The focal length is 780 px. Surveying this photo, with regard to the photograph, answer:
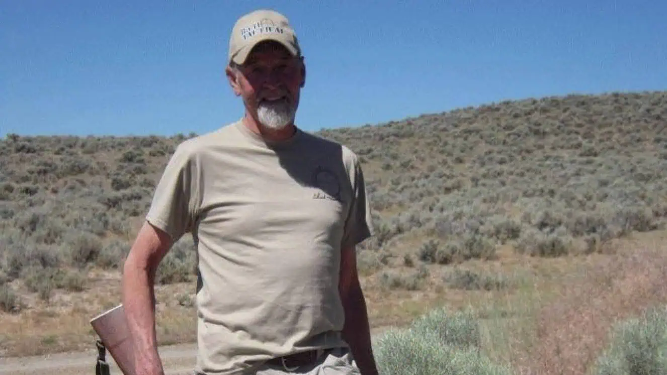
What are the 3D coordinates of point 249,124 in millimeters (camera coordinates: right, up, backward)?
(-295, 219, -2723)

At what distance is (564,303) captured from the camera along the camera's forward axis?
27.7ft

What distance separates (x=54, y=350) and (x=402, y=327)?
14.6ft

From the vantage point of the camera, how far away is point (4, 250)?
1561 cm

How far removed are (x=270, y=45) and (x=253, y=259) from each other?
28.6 inches

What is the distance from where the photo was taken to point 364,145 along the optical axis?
4519 centimetres

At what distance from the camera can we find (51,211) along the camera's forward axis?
23234 millimetres

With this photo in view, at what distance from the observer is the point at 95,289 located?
1370 centimetres

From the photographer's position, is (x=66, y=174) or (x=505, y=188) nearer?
(x=505, y=188)

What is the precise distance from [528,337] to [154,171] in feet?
99.2

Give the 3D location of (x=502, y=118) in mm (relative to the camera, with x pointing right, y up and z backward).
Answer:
(10832, 4439, -49906)

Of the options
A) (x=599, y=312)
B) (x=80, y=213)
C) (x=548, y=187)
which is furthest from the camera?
(x=548, y=187)

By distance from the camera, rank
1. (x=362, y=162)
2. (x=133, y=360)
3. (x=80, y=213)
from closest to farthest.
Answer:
(x=133, y=360)
(x=80, y=213)
(x=362, y=162)

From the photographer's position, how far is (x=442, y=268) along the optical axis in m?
16.0

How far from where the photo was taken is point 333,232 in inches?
105

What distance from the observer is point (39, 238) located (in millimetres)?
18219

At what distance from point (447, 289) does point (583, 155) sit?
27.2 metres

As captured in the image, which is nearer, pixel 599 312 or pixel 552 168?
pixel 599 312

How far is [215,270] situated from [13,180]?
3186 cm

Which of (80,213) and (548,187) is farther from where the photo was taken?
(548,187)

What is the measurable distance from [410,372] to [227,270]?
306 centimetres

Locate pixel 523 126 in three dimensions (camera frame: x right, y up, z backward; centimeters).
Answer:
(1119, 357, -4581)

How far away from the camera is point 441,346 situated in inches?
237
